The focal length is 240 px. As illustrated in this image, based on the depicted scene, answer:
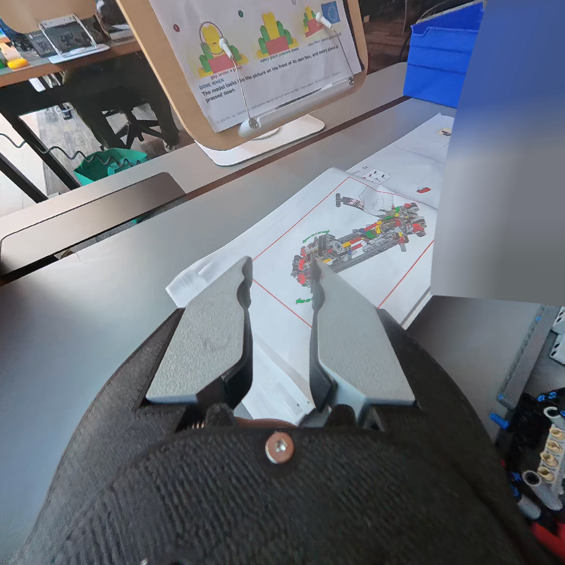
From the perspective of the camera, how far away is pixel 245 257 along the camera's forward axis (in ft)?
0.43

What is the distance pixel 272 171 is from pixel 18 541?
437mm

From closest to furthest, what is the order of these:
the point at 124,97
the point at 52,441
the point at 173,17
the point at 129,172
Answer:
the point at 52,441
the point at 173,17
the point at 129,172
the point at 124,97

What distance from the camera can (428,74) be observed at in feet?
1.45

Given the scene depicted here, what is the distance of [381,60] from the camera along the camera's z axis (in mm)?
2717

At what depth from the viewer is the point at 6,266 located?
0.31 metres

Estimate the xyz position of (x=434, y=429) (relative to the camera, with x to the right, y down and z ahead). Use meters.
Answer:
(0.036, 0.035, 0.057)

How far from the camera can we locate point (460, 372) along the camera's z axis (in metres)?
0.18

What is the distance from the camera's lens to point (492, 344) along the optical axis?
0.627ft

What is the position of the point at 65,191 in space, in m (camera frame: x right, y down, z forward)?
(-1.641, -0.688, 1.790)

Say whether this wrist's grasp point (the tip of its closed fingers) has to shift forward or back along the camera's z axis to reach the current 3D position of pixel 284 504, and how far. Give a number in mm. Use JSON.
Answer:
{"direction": "back", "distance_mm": 110}

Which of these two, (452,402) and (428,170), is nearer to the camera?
(452,402)

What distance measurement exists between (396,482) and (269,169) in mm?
403

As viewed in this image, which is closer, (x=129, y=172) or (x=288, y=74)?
(x=288, y=74)

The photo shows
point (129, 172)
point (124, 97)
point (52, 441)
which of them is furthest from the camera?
point (124, 97)

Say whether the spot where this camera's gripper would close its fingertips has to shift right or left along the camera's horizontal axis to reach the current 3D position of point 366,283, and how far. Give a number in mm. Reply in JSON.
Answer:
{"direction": "right", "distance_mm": 78}

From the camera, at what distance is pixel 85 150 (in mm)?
2209

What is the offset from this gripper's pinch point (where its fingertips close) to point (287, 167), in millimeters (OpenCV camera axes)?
(9, -170, 228)

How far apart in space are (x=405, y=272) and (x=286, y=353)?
0.13 metres

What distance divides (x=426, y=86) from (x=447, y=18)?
12.9cm

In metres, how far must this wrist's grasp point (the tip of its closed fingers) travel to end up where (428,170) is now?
0.30

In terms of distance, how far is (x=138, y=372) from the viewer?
0.227 feet

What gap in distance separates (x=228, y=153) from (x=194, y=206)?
5.88 inches

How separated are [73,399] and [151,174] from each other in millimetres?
359

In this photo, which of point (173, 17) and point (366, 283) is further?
point (173, 17)

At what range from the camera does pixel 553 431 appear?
0.433ft

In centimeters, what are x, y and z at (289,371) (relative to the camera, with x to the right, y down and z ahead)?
(0.5, 7.1, 18.8)
